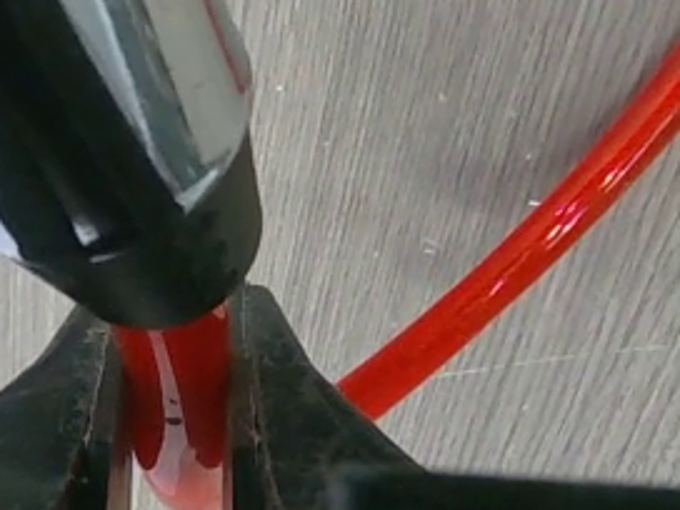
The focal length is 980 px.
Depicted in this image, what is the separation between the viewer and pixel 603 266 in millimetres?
266

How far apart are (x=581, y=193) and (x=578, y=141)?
0.057 ft

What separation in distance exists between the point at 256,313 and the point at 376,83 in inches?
6.18

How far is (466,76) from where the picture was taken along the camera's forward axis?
259 mm

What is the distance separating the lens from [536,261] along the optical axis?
248 mm

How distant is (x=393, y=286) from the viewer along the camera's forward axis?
0.978 feet

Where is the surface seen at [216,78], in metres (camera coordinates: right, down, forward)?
(-0.010, -0.015, 0.082)

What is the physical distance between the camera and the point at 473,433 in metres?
0.31

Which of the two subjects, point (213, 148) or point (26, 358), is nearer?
point (213, 148)

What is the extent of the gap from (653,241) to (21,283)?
0.772 ft

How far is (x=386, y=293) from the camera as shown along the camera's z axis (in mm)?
300

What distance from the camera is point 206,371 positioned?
4.47 inches

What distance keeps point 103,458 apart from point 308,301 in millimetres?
235

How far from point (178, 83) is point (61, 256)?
1.9 cm

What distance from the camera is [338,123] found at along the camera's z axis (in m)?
0.28

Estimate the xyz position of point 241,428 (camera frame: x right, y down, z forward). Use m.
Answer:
(-0.009, 0.016, 0.089)

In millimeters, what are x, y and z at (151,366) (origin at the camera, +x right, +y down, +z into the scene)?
(-22, 13, 113)

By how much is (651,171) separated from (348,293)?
9.7 centimetres

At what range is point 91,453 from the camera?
0.08 metres
